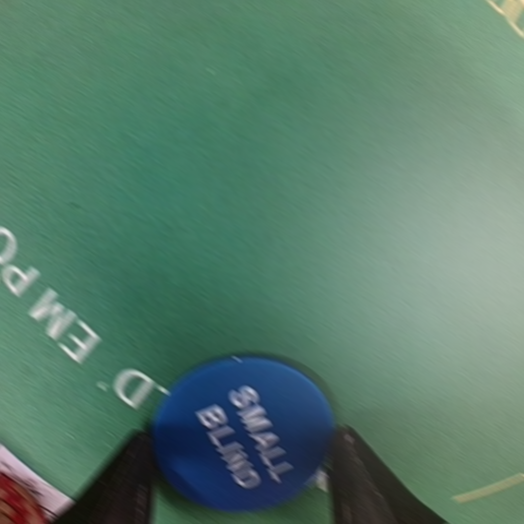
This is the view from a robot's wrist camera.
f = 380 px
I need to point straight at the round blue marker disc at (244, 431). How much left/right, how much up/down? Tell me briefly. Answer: You'd go 0.0 cm to the right and 0.9 cm up.
